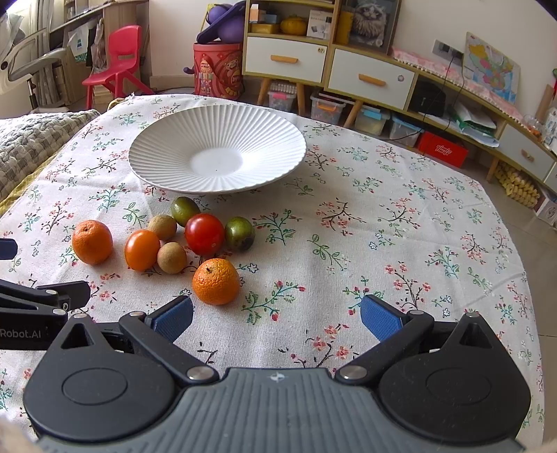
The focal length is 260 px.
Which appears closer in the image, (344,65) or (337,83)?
(344,65)

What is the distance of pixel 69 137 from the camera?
35.2cm

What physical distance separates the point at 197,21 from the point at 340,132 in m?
1.367

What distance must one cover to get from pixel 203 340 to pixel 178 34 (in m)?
1.716

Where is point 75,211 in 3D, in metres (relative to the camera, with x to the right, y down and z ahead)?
(-0.240, -0.031, 0.239)

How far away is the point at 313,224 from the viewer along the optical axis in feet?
0.860

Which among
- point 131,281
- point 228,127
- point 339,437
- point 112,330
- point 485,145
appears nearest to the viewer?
point 339,437

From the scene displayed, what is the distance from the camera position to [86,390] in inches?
1.53

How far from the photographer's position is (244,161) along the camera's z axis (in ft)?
1.026

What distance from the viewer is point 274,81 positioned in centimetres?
108.2

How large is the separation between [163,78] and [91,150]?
1.450 metres

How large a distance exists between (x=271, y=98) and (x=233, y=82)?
0.731ft

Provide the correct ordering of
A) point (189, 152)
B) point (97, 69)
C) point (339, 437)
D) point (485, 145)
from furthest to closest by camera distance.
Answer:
1. point (97, 69)
2. point (485, 145)
3. point (189, 152)
4. point (339, 437)

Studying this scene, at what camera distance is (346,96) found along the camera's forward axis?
106.9 centimetres

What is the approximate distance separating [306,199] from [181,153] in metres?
0.169

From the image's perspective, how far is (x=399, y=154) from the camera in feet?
1.343

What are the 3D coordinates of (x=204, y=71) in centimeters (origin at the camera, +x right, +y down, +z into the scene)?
(-35.8, -81.4, 105.3)

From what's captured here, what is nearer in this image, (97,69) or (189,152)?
(189,152)

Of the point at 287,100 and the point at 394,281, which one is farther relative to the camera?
the point at 287,100

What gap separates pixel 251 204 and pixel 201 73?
1.164 metres

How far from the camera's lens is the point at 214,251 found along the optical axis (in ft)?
0.713

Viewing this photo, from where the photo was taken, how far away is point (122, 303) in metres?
0.181

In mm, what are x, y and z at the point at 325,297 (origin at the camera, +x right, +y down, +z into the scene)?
(41, 50, 210)
